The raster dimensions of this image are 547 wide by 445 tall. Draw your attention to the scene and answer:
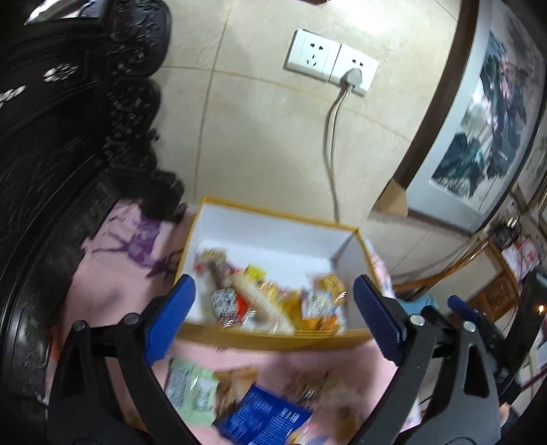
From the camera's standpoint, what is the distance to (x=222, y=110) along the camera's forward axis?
36.9 cm

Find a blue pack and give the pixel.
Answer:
[263,417]

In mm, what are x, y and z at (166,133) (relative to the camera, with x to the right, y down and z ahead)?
(-232, -183, 387)

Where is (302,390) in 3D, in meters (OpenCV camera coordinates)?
(0.046, 0.269, 0.245)

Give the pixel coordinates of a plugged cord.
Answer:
(354, 77)

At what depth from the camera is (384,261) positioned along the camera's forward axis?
2.415ft

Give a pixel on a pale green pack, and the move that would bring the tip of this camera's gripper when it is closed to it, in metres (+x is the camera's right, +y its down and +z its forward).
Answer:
(191, 386), offset (-0.114, 0.201, 0.075)

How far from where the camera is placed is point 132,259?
0.34m

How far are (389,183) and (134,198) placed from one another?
24.54 inches

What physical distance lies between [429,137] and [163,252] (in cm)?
64.7

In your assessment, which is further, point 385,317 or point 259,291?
point 259,291

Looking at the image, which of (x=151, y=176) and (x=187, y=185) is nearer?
(x=151, y=176)

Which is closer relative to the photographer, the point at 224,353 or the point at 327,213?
the point at 224,353

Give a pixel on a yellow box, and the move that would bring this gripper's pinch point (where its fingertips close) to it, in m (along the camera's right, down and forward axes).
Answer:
[273, 337], offset (0.001, 0.106, 0.090)

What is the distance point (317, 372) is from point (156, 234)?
1.388ft

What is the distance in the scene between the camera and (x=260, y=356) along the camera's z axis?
29.2 centimetres

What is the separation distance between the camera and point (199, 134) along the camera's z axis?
400 millimetres

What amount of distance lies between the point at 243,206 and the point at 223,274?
0.422 feet

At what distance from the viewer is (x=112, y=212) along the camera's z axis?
1.260ft

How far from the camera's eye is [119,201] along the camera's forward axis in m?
0.42

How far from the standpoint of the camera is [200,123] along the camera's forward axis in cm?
38.2
